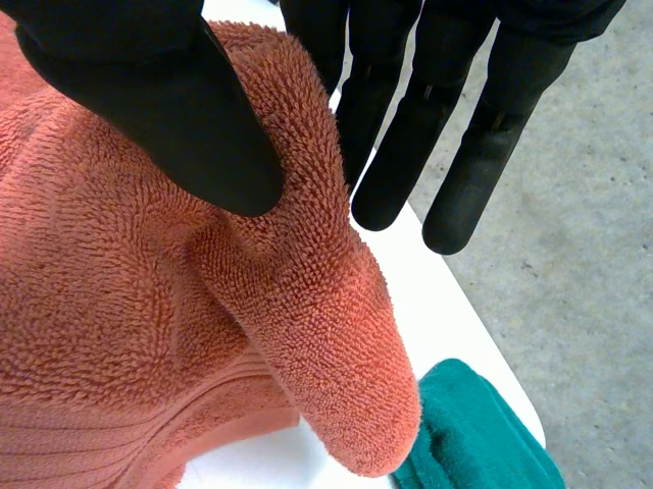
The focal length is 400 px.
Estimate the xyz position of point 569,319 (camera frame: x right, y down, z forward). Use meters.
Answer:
(0.367, 0.116, 0.593)

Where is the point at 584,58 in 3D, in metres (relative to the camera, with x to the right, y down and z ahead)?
(0.353, -0.247, 0.538)

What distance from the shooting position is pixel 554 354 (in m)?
0.611

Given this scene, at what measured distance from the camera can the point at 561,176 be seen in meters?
0.572

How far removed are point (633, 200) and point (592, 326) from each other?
18.7 centimetres

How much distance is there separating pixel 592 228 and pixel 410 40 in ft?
1.323

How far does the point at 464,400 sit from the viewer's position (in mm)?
369

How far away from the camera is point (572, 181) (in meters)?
0.566

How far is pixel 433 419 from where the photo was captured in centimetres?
29.3

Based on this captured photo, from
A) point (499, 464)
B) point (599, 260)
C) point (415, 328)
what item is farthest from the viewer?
point (599, 260)

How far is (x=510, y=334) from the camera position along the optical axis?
25.25 inches

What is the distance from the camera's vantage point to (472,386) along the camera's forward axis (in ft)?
1.326

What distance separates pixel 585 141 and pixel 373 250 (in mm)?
339

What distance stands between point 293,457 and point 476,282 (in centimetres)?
48.5

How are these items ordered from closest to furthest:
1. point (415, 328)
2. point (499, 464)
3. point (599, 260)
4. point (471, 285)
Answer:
point (499, 464) < point (415, 328) < point (599, 260) < point (471, 285)

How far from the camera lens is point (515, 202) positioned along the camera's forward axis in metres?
0.609

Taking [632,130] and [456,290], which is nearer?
[632,130]

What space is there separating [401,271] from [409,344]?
11.2 centimetres

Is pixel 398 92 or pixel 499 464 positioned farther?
pixel 398 92

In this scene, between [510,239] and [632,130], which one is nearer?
[632,130]

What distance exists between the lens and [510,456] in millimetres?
360

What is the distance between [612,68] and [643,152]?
0.117 meters

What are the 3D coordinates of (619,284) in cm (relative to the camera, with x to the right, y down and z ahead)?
(41.3, 6.1, 55.4)
